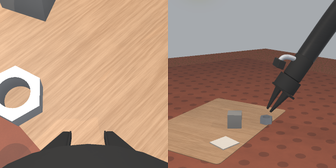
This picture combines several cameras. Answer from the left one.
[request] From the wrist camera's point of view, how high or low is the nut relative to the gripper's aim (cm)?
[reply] 2.7 cm up
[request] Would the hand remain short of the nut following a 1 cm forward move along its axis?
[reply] Yes
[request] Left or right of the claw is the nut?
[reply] Left
